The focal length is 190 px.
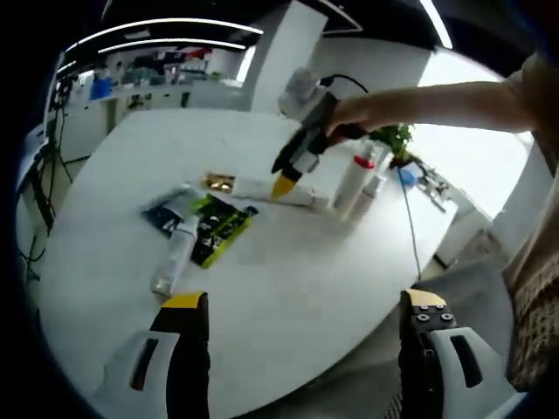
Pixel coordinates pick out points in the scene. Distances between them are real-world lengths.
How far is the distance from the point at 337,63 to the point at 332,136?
10.564 ft

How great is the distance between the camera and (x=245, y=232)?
26.6 cm

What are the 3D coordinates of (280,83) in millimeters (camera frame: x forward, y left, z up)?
(2286, 249, 1991)

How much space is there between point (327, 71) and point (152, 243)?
346.4 cm

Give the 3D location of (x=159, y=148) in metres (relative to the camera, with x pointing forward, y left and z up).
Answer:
(0.366, 0.364, 0.174)

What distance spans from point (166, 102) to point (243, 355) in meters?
2.353

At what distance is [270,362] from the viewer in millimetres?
139

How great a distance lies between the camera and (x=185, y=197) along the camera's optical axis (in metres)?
0.270

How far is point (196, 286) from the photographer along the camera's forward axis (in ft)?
0.574

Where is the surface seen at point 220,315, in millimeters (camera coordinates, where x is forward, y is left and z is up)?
(162, 80, -105)

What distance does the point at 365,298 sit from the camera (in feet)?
0.785

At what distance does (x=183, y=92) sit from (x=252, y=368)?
2363 mm

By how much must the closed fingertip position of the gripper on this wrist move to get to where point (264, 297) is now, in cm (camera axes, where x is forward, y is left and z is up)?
(7.3, 3.6, -4.5)

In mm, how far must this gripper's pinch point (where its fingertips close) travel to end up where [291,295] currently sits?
99

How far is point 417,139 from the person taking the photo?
1.891 m

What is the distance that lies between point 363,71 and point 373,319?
10.269ft

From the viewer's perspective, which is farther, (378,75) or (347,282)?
(378,75)

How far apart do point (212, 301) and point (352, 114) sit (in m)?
0.291

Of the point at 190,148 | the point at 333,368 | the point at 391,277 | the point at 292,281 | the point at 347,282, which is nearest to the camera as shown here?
the point at 333,368

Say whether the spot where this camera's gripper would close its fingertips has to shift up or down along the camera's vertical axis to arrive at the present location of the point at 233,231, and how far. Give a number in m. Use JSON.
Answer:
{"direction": "up", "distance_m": 0.026}

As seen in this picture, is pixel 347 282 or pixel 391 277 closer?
pixel 347 282

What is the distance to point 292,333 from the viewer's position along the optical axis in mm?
172

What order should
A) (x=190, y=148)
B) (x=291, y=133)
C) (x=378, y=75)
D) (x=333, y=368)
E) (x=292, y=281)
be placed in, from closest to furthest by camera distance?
1. (x=333, y=368)
2. (x=292, y=281)
3. (x=190, y=148)
4. (x=291, y=133)
5. (x=378, y=75)

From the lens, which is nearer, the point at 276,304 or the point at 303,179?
the point at 276,304

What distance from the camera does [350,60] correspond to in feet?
6.982

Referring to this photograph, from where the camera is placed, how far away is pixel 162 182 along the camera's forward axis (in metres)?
0.280

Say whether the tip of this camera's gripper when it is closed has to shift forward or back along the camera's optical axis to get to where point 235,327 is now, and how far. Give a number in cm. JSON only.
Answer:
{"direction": "forward", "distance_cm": 3.3}
